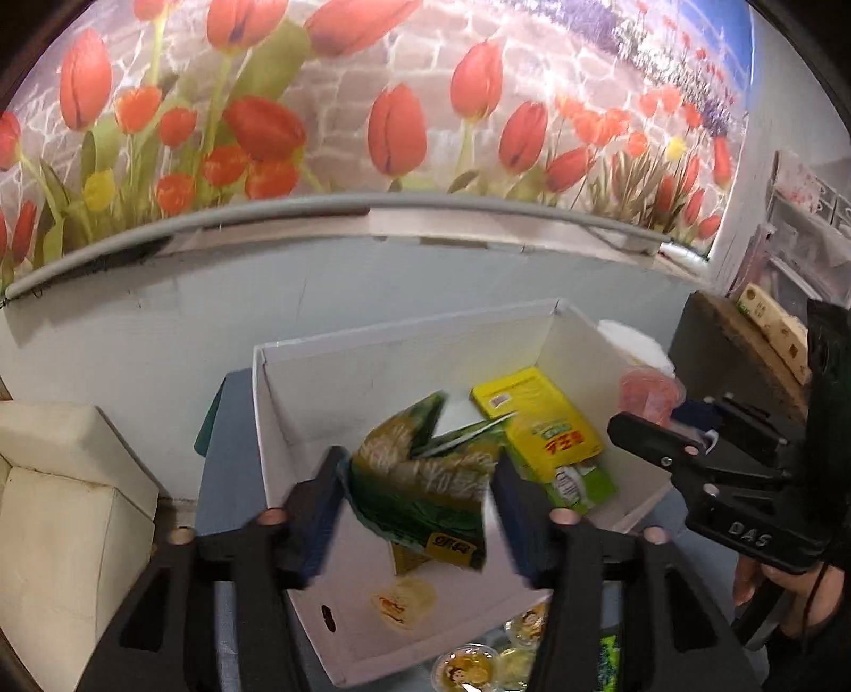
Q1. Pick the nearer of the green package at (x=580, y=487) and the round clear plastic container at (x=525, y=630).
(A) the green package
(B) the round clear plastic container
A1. B

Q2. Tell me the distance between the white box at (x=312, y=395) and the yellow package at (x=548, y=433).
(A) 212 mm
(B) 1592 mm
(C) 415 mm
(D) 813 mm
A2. A

